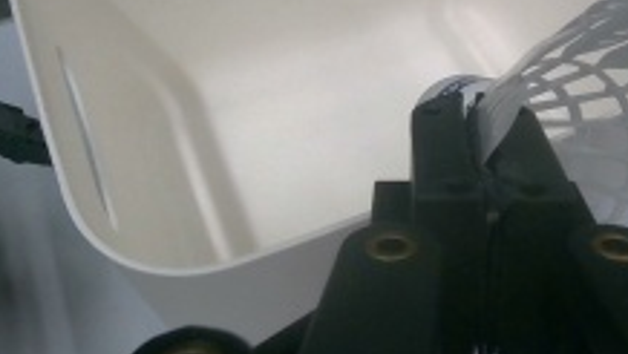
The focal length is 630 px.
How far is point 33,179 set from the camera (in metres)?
0.352

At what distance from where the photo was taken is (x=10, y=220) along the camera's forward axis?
342mm

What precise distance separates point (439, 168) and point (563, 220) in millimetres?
19

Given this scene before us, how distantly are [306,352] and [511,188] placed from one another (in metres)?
0.036

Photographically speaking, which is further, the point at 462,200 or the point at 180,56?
the point at 180,56

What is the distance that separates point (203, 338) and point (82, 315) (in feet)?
0.898

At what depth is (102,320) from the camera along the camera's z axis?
1.033ft

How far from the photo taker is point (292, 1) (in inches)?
13.81

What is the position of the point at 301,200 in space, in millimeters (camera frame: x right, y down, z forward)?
(-6, 12, 343)

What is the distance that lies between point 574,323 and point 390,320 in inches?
0.87

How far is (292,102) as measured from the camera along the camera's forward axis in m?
0.372

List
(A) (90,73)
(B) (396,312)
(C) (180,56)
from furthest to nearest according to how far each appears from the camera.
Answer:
(C) (180,56)
(A) (90,73)
(B) (396,312)

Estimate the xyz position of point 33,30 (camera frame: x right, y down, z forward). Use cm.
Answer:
(-9.3, -5.0, 22.1)

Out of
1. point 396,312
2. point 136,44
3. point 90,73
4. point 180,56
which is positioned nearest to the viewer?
point 396,312

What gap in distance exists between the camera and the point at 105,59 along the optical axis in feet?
0.990

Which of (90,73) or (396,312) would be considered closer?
(396,312)

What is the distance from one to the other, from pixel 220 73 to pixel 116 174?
114 millimetres

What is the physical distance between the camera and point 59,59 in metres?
0.250

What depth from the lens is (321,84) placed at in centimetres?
37.7

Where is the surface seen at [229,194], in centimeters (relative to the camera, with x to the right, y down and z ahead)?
(-4.3, 0.8, 34.4)

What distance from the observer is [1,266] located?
33.0 cm

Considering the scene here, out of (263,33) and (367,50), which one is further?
(367,50)

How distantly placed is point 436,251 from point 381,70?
32.0cm
